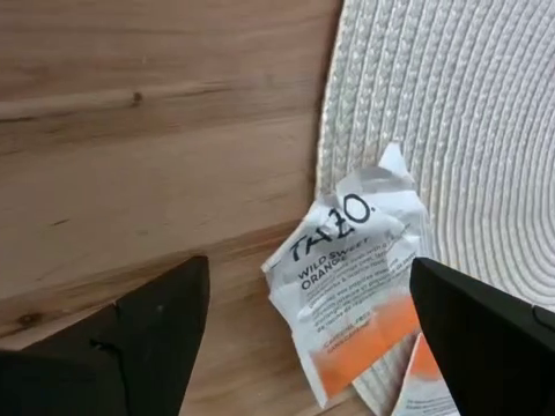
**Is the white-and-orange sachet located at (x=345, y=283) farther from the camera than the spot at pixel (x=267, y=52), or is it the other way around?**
Between the white-and-orange sachet located at (x=345, y=283) and the spot at pixel (x=267, y=52), the one lying at greater depth is the white-and-orange sachet located at (x=345, y=283).

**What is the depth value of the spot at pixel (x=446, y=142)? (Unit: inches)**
The z-distance from the camera to the spot at pixel (x=446, y=142) is 5.1 inches.

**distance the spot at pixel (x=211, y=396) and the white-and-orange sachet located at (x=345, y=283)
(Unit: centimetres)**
The segment joining the spot at pixel (x=211, y=396) and the white-and-orange sachet located at (x=345, y=283) has a length of 5.7 centimetres.

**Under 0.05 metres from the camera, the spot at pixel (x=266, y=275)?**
no

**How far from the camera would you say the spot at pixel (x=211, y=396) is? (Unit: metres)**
Looking through the camera, the spot at pixel (x=211, y=396) is about 0.121 metres away.

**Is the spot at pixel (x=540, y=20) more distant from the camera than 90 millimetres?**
yes

